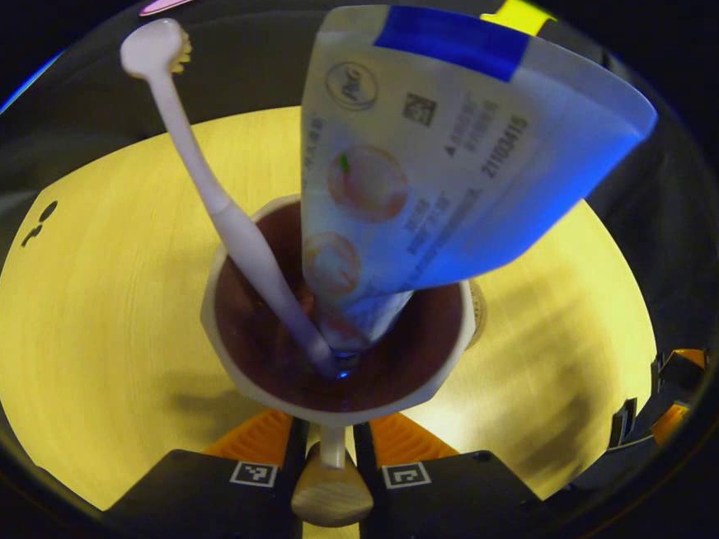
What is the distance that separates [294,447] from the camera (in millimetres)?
79

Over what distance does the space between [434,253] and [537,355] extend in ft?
0.788

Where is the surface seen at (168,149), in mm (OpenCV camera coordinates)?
(-283, -217, 286)

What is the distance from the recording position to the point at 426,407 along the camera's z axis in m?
0.169

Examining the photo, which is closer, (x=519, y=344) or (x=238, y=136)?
(x=519, y=344)

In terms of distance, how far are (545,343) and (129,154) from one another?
65.6 centimetres

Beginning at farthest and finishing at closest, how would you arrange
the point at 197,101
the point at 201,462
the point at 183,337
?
the point at 197,101 → the point at 183,337 → the point at 201,462

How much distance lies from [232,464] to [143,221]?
0.290 metres

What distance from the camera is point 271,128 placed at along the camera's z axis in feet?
1.062

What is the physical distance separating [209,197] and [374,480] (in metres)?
0.112

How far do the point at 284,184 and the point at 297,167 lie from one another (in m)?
0.035

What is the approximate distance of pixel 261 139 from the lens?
0.307 m

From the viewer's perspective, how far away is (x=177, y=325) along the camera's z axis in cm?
17.1

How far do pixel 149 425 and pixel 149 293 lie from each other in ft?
0.436

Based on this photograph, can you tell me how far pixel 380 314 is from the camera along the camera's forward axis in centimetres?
7.6

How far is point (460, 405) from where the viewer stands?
172mm

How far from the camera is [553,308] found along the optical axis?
0.762 ft

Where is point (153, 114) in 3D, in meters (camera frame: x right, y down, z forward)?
(-0.320, -0.300, 0.255)

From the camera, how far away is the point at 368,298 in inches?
2.67

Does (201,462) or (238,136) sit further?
(238,136)

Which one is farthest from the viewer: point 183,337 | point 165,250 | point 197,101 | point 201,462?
point 197,101

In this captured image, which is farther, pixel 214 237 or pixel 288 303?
pixel 214 237

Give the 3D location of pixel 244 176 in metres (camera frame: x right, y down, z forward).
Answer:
(-0.127, -0.122, 0.263)
